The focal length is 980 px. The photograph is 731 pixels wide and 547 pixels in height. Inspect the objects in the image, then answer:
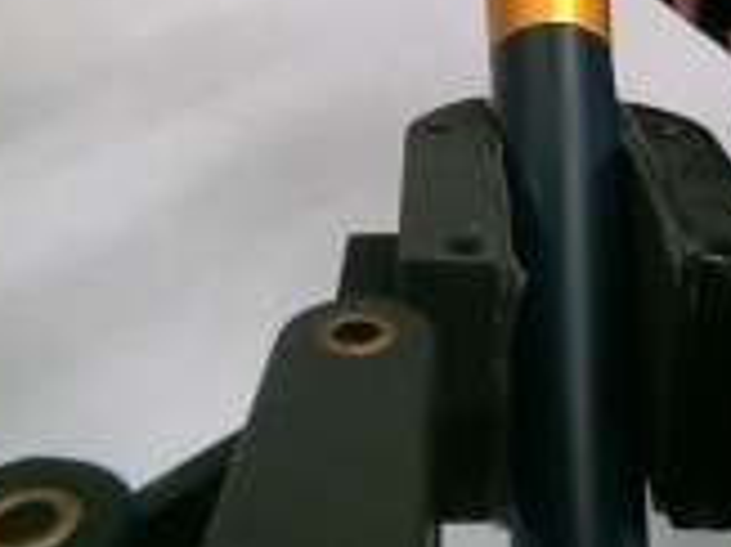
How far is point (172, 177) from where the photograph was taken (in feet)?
0.898

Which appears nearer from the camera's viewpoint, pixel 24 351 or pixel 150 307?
pixel 24 351

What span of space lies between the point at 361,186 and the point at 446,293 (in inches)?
9.08

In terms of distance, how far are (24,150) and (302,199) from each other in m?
0.078

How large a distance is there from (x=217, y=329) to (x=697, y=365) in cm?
18.1

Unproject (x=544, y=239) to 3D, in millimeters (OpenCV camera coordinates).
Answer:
(17, -3, 92)

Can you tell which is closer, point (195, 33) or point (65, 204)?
point (65, 204)

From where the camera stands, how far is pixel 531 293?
0.092 metres

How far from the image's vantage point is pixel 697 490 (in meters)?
0.084

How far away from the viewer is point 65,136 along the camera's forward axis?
0.266 meters

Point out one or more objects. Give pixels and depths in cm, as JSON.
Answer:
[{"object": "handle", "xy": [571, 383], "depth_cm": 8.9}]

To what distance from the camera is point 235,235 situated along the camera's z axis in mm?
271

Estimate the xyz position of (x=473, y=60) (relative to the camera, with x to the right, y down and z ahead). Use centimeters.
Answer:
(4.4, -8.6, 38.5)

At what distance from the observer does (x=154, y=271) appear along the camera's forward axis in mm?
251

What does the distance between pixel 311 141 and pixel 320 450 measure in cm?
25.4

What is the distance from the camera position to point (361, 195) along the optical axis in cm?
30.5

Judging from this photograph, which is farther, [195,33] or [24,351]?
[195,33]

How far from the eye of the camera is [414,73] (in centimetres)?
36.2
